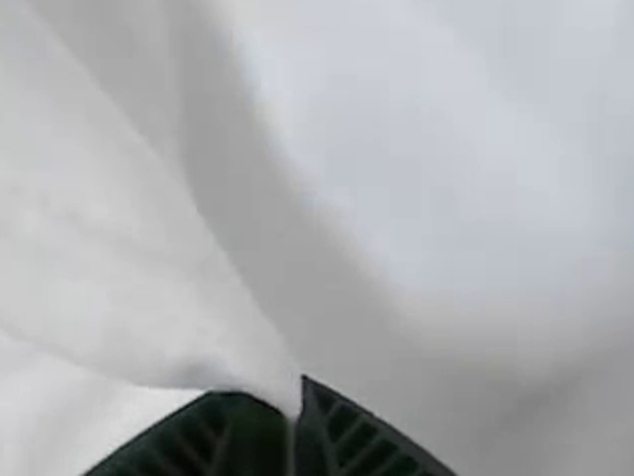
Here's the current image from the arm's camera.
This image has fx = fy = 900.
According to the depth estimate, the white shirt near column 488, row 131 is 13cm from the camera.
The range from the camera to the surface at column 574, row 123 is 13cm.
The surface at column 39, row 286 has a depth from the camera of 14cm.
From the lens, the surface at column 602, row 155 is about 13cm away.
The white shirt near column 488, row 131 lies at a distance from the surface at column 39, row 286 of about 7cm.
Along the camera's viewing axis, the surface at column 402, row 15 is 12cm out.
